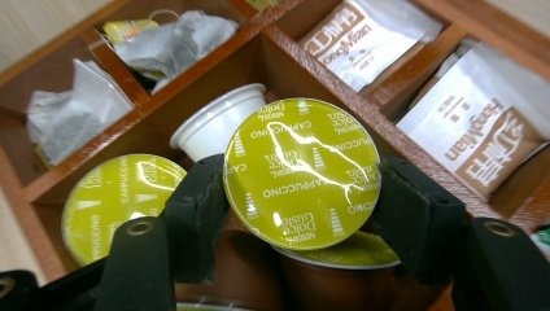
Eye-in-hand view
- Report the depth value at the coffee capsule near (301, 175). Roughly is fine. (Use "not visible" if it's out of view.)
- about 0.08 m
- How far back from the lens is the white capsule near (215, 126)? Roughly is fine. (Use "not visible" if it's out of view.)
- about 0.11 m
